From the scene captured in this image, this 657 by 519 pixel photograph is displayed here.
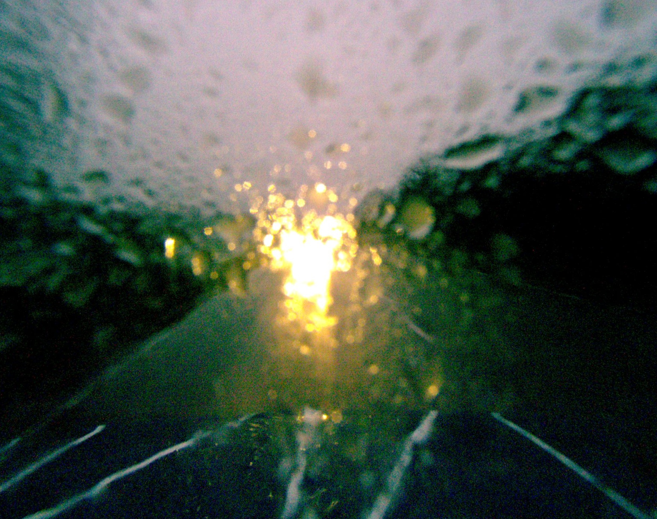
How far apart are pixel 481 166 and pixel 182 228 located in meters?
20.9

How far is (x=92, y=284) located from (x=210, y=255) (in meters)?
50.4

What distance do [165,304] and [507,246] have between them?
51.6 ft

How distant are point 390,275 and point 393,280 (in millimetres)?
1073

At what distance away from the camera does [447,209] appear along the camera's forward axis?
1202 inches

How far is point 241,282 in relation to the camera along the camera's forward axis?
12.2m

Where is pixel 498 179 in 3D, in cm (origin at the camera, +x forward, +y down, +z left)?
(2238, -503, -1057)

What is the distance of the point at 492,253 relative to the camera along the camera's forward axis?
59.7 feet

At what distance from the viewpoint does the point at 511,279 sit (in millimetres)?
11164

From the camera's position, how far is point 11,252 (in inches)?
408

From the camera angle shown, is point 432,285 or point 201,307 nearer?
point 201,307

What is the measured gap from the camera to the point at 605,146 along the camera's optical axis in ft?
43.6

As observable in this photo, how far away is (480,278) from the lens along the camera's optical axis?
11452 millimetres

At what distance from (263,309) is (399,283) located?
4800 mm

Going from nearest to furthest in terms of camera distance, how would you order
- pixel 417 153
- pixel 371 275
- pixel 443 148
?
pixel 371 275
pixel 417 153
pixel 443 148

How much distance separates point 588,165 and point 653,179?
10.4 ft

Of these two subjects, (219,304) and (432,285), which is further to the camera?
(432,285)

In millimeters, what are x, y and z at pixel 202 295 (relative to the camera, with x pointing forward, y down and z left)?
(9485, 953, 3380)

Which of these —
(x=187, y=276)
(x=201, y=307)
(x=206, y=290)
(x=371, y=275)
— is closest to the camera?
(x=201, y=307)

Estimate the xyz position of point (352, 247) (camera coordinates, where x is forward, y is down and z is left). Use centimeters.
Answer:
(2993, -101, -195)

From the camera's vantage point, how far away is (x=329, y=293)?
30.3 feet

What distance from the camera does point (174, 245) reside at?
20.1m
